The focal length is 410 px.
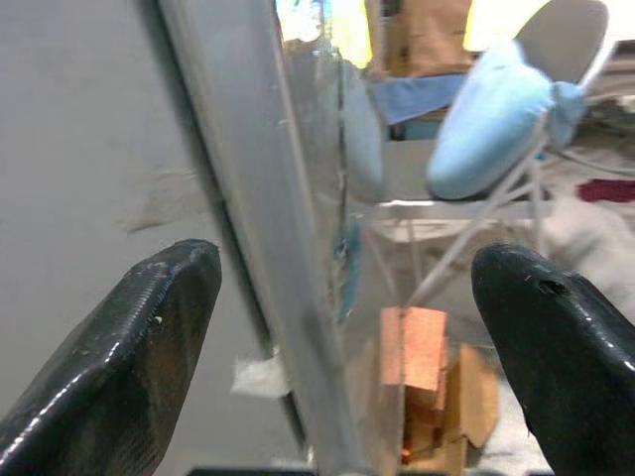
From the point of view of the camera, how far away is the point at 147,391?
64 mm

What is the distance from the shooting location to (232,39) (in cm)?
14.3

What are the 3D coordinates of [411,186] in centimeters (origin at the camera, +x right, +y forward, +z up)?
(20.7, 91.4, 11.8)

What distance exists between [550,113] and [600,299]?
0.766 meters

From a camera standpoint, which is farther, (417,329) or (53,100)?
(417,329)

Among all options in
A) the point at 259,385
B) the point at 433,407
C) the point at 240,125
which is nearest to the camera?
the point at 240,125

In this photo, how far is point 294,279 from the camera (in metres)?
0.204

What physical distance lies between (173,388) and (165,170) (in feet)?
0.426

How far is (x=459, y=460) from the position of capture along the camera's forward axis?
745mm

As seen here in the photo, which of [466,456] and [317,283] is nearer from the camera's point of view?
[317,283]

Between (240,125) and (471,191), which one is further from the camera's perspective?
(471,191)

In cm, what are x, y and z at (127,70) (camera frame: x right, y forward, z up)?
(-7.5, 15.7, 6.6)

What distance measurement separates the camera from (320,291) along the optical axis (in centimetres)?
20.8

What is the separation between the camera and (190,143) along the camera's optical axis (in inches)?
6.70

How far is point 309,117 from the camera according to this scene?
178 mm

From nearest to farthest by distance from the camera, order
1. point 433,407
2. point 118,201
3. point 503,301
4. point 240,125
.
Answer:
point 503,301, point 240,125, point 118,201, point 433,407

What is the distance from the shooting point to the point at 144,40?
149 millimetres

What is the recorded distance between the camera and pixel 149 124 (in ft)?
0.554

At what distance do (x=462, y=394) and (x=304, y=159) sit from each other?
0.816 m

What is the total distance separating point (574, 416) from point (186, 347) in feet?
0.228

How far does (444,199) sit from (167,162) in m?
0.754

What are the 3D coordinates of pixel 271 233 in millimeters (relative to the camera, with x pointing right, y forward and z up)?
(-23, 190, 3)

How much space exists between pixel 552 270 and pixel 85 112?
18.5 cm
